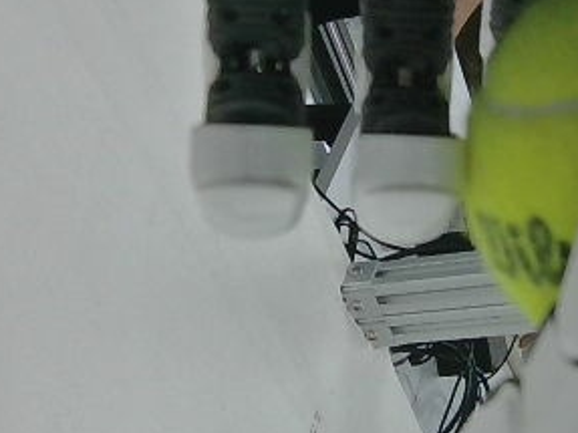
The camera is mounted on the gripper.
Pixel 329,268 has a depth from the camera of 0.716 metres.
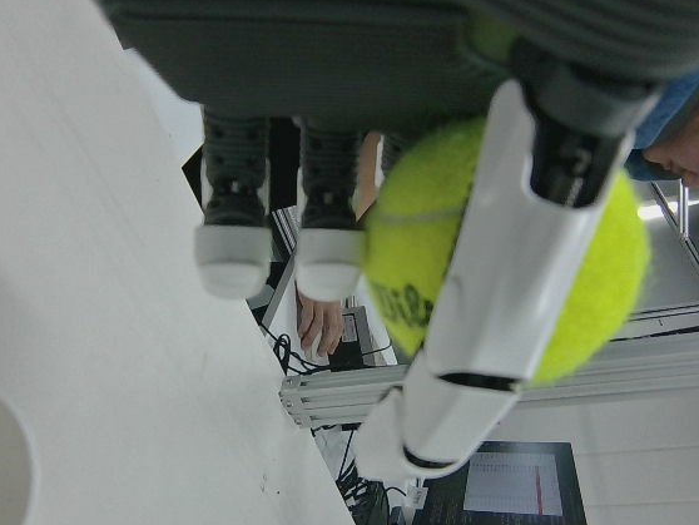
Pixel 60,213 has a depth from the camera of 0.396 metres.
